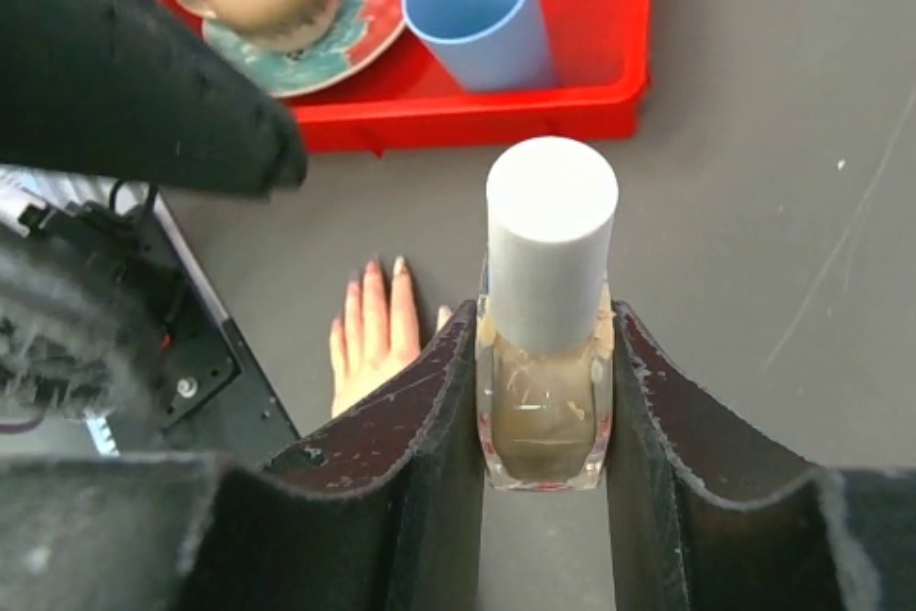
- Which side edge of the image is the nails not nearer to than the white cap at (551,247), left or right?
- Right
- If a depth cutoff kept only the closer of the nails and the white cap at (551,247), would the nails be kept?
- No
- Looking from the camera, where would a wedge on the white cap at (551,247) stop it from drifting sideways into the nails, right or left?
- Left
- A laser rangefinder at the camera fires one pulse that strikes both the nails and the white cap at (551,247). Does the reflection off the nails come back later?
- Yes
